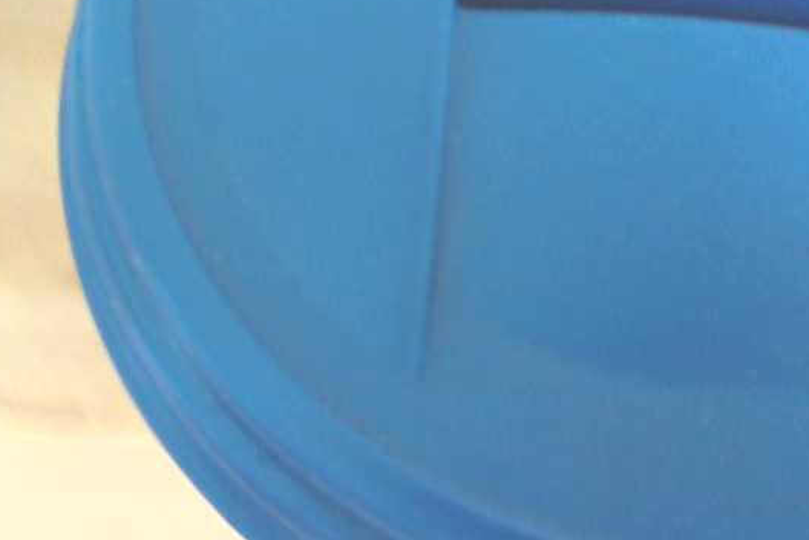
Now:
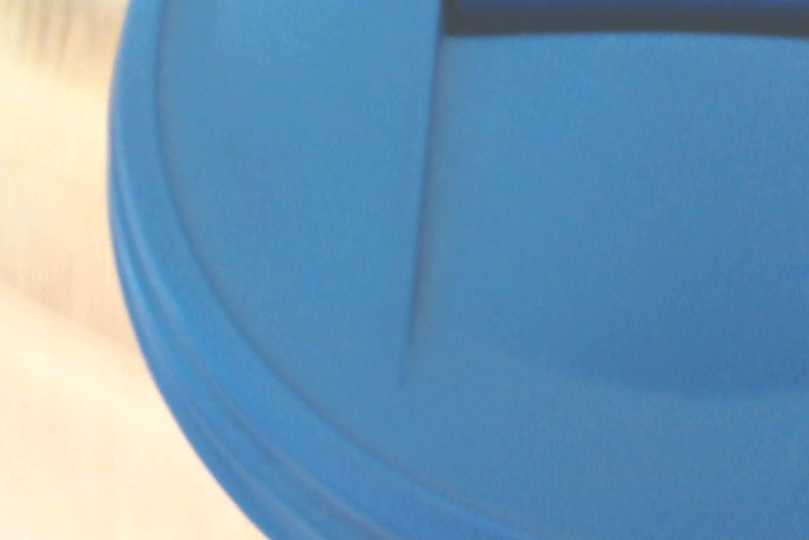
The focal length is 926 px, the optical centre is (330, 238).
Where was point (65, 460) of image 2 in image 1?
out of view
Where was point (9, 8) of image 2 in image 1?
out of view
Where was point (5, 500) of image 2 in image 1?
out of view
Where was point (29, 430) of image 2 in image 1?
out of view
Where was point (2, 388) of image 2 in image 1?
out of view
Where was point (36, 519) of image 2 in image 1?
out of view
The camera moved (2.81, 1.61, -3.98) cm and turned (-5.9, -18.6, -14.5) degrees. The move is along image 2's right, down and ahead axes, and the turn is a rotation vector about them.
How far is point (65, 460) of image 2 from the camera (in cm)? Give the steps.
In image 1: out of view, so can't triangulate
Estimated depth ~ 39.5 cm
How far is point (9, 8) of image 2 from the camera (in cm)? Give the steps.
In image 1: out of view, so can't triangulate
Estimated depth ~ 47.6 cm
